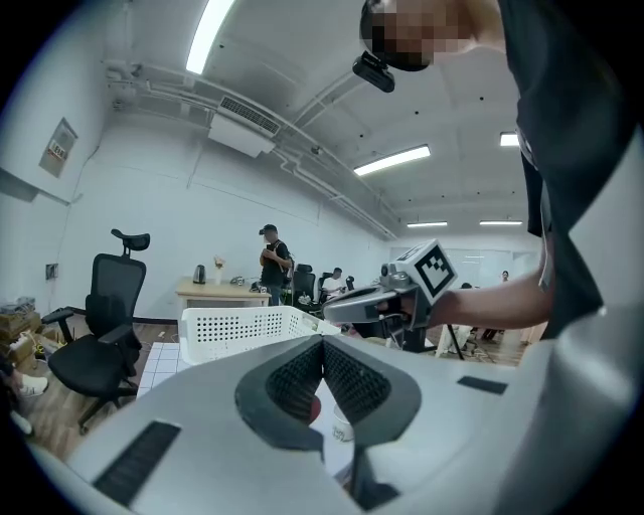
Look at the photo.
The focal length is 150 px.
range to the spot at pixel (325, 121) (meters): 2.1
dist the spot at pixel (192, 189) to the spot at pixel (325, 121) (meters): 2.4
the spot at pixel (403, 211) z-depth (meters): 5.0
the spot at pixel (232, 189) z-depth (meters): 2.2
